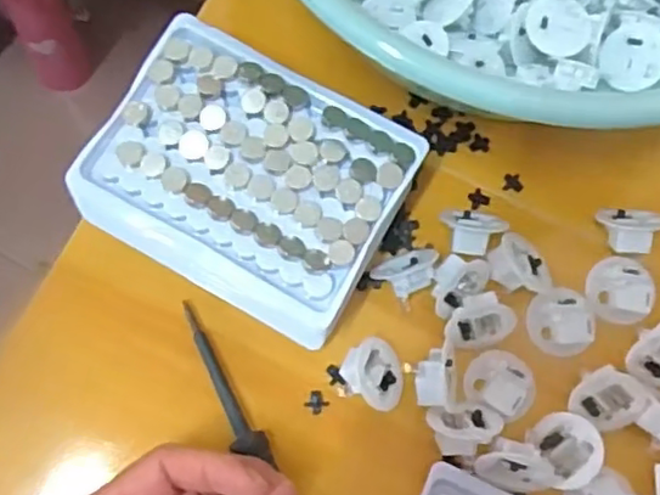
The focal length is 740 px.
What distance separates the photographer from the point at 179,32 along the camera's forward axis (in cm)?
32.6

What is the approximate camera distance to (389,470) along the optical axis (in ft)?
1.12

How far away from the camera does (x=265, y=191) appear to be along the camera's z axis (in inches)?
12.33

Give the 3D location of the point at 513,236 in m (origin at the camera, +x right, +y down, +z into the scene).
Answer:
(0.086, -0.005, 0.358)

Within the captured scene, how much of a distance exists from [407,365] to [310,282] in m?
0.07

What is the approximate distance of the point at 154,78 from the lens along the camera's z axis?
0.32 metres

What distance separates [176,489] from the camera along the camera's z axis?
293mm

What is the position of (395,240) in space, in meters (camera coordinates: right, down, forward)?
(0.031, -0.004, 0.364)

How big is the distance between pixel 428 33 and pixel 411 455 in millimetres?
202

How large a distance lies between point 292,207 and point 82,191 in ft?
0.30

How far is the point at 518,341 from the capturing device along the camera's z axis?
36.2cm

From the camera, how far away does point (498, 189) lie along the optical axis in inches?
14.91

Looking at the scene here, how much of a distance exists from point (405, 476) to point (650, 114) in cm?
18.6

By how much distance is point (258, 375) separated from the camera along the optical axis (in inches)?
13.60

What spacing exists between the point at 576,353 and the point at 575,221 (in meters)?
0.07

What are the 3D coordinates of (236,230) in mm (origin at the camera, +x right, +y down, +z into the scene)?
(-40, -7, 307)

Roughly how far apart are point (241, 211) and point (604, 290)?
18.3 centimetres

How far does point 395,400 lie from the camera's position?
33.9cm
